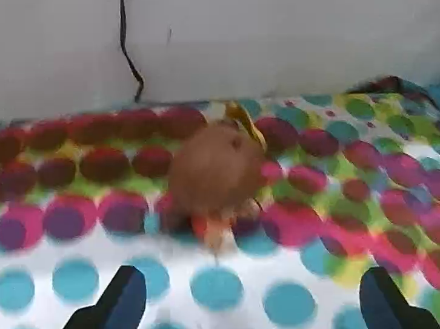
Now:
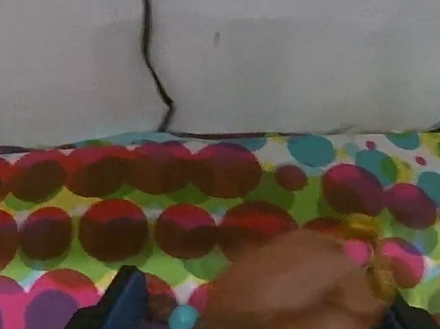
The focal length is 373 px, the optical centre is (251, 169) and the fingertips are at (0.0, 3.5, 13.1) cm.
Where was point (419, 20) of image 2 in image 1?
[317, 9]
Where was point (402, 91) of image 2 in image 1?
[312, 63]
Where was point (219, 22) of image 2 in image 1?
[171, 23]
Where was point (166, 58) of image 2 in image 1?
[137, 50]
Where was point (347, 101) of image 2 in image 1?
[269, 72]
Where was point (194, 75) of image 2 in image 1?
[157, 61]
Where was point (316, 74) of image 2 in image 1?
[242, 54]
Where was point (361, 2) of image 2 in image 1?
[270, 1]
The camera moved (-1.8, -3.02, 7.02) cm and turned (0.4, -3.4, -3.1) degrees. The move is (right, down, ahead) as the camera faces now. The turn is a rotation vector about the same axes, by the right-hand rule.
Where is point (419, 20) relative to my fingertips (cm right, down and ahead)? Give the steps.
In image 1: (317, 9)
Lens distortion: too large to triangulate
Estimated depth ≈ 15.4 cm
Right of the camera ≈ 8.0 cm
Down from the camera ≈ -7.1 cm
From the fingertips = (right, down, depth) − fingertips = (8.0, -7.1, 15.4) − (0.0, 3.5, 13.1) = (8.0, -10.6, 2.3) cm
Between the fingers? no
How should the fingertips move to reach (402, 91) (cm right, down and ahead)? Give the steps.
In image 1: (312, 63)
Lens distortion: too large to triangulate
Estimated depth ≈ 18.8 cm
Right of the camera ≈ 8.2 cm
Down from the camera ≈ -4.3 cm
From the fingertips = (right, down, depth) − fingertips = (8.2, -4.3, 18.8) − (0.0, 3.5, 13.1) = (8.2, -7.8, 5.7) cm
Between the fingers? no
